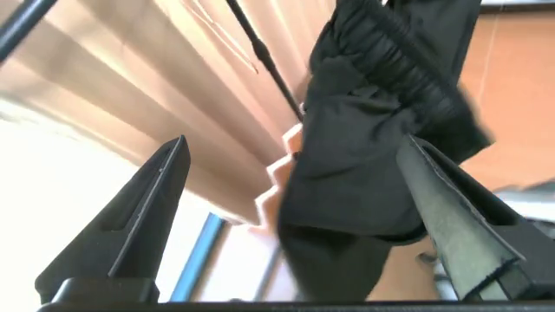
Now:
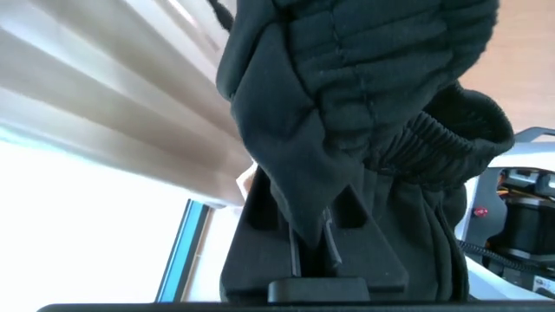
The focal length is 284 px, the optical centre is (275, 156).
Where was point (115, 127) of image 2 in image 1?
[155, 137]
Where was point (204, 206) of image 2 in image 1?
[221, 221]
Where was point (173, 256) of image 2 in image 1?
[185, 266]
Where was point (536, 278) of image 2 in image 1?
out of view
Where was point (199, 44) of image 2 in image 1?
[238, 71]
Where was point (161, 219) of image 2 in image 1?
[181, 228]
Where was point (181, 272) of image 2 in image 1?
[192, 283]
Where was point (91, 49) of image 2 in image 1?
[146, 68]
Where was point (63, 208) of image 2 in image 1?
[98, 204]
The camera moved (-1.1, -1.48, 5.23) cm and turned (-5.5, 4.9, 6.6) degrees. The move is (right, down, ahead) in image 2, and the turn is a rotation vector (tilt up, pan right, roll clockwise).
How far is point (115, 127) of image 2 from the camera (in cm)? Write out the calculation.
Match in image 1: (155, 137)
Lens distortion: small
Corrected for the turn = (155, 137) rotated by (5.5, -4.9, -6.6) degrees = (121, 124)
Disparity in x = 121 - 115 = 6 px, too small to triangulate
Depth by eye ≈ 78.7 cm
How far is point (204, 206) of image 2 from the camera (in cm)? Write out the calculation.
Match in image 1: (221, 221)
Lens distortion: small
Corrected for the turn = (221, 221) rotated by (5.5, -4.9, -6.6) degrees = (203, 201)
Disparity in y = 201 - 206 = -5 px, too small to triangulate
Depth by eye ≈ 142.4 cm
